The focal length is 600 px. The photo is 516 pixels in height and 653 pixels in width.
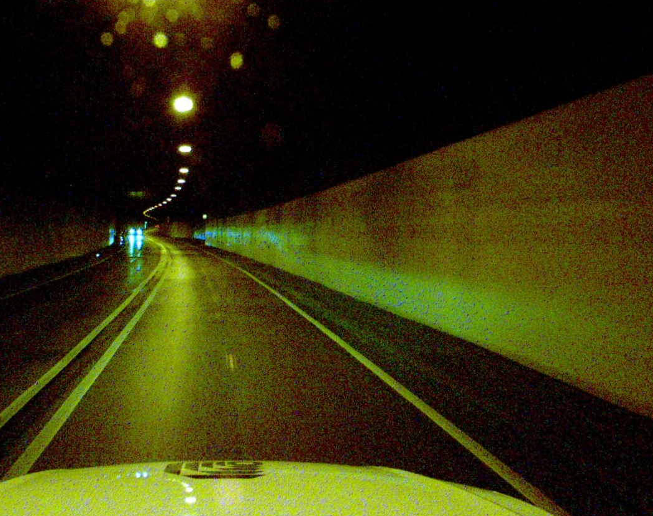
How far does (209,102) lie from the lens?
1452 centimetres

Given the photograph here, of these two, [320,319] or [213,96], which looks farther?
[213,96]

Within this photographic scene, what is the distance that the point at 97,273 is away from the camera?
854 inches

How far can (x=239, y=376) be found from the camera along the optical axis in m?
6.45

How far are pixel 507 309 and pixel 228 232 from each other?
39.6 metres

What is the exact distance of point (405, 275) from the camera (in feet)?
35.3

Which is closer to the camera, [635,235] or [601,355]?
[635,235]

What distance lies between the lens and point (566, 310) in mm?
6318

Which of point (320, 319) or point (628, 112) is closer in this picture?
point (628, 112)

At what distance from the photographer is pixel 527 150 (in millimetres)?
6961

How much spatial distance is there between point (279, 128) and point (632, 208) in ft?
50.7

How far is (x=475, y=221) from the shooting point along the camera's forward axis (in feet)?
26.8

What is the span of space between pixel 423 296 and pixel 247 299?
4894 millimetres

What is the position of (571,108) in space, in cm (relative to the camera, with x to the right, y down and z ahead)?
(220, -138, 614)

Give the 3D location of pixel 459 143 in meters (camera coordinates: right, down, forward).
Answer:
(1.68, -1.52, 8.57)

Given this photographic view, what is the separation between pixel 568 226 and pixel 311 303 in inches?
283

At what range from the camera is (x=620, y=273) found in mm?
5585

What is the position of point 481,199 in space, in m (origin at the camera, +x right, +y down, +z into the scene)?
(1.82, -0.73, 7.98)

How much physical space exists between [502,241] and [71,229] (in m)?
25.5

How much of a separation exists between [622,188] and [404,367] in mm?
2813

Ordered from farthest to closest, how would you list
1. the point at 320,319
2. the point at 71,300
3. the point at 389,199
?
the point at 71,300 > the point at 389,199 > the point at 320,319

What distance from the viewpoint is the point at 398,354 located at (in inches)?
300

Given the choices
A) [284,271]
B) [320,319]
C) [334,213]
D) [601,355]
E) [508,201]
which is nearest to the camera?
[601,355]
